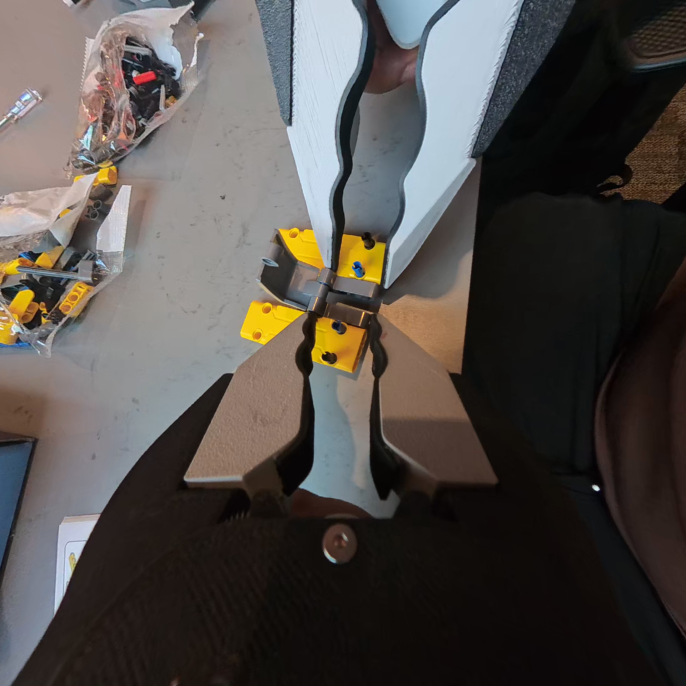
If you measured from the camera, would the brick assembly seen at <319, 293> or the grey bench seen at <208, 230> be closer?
The brick assembly.
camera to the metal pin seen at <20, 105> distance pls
0.242 meters.
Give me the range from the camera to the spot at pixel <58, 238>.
0.192 meters.
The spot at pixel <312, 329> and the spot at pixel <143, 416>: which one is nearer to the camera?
The spot at pixel <312, 329>.
